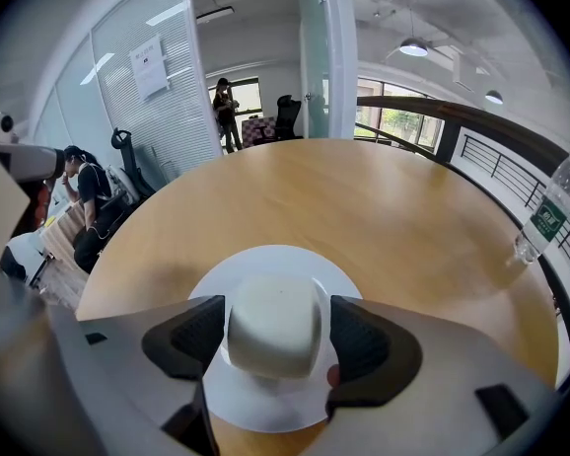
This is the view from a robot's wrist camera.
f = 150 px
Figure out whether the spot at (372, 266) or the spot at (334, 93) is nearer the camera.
the spot at (372, 266)
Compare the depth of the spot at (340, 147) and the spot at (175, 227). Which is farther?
the spot at (340, 147)
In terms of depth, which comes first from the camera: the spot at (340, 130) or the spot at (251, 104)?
the spot at (340, 130)
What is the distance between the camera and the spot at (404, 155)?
approx. 42.2 centimetres
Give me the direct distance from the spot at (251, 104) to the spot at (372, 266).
approx. 444.1 centimetres
